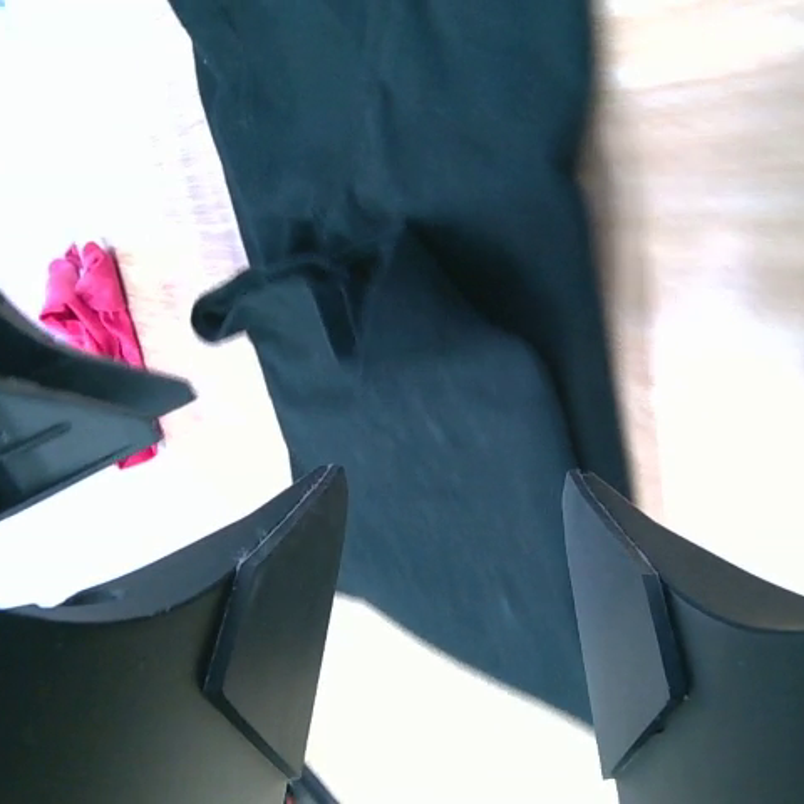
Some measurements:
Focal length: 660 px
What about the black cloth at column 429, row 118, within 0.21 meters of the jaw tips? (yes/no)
yes

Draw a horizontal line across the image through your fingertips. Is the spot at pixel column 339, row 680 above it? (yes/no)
no

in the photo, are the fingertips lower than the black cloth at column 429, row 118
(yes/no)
yes

